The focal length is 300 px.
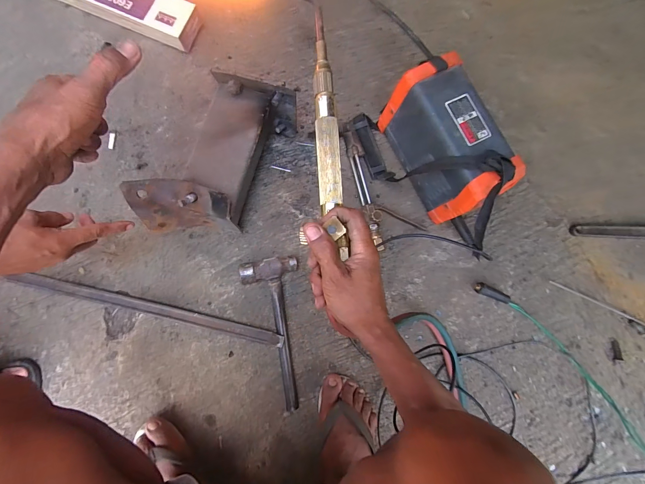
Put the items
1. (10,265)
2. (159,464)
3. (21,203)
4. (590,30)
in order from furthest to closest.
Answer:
(590,30)
(159,464)
(10,265)
(21,203)

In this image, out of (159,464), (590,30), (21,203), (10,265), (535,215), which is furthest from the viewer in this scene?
(590,30)

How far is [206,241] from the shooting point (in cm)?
57.7

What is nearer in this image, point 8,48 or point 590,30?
point 8,48

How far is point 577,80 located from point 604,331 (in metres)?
0.557

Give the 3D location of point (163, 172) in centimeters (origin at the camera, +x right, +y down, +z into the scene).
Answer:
(-30.7, -13.4, 58.5)

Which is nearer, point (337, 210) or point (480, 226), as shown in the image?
point (337, 210)

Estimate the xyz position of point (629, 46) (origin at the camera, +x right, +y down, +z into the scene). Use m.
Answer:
(0.707, -0.451, 0.698)

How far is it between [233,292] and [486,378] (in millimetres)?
516

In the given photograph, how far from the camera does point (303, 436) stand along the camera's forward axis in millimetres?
546

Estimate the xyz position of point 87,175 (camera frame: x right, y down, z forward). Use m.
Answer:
(-0.451, -0.127, 0.581)

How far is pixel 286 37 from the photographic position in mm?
657

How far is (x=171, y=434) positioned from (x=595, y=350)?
0.843 metres

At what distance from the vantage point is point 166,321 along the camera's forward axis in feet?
1.811

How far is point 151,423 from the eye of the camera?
502 mm

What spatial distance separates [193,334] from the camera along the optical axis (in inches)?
21.69

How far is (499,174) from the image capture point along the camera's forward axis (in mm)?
454

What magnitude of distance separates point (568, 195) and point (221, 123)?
73.7 centimetres

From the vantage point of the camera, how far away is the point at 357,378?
564mm

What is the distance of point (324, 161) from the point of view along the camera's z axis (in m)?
0.356

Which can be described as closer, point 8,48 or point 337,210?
point 337,210

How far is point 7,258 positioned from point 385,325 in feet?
1.516

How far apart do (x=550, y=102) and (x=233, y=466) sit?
3.187 ft
